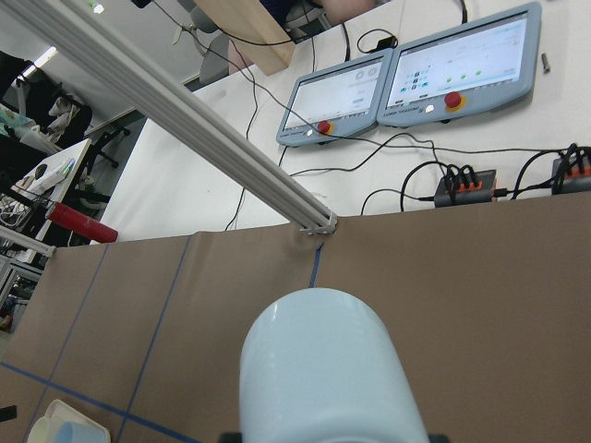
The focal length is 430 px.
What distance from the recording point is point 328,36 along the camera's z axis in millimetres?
1237

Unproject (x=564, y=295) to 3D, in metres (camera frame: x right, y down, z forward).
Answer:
(0.301, 0.085, 0.478)

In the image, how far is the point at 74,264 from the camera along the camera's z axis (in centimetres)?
135.8

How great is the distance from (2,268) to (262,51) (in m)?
1.57

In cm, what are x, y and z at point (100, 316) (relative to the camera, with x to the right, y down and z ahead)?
(-51.0, 24.9, 110.8)

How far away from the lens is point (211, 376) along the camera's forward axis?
76.2 centimetres

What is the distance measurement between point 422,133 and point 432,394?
51.6 centimetres

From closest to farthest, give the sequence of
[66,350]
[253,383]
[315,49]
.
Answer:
[253,383], [66,350], [315,49]

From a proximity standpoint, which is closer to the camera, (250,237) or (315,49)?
(250,237)

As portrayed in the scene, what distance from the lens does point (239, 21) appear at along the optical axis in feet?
3.92

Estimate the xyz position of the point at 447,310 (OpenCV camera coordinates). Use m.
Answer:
(0.195, 0.117, 0.553)

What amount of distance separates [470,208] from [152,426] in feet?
2.23

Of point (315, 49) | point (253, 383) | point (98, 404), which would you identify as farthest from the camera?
point (315, 49)

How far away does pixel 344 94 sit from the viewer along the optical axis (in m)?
1.01

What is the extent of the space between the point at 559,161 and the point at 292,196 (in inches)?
15.57

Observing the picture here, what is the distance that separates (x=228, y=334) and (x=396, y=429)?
2.304 ft

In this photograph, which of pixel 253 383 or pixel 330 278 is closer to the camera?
pixel 253 383

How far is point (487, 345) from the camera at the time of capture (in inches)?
19.88

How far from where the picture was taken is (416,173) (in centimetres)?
81.6

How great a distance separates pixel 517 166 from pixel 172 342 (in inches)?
28.50

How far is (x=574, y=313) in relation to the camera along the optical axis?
465 millimetres

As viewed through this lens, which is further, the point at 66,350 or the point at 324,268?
the point at 66,350

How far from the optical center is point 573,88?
27.39 inches
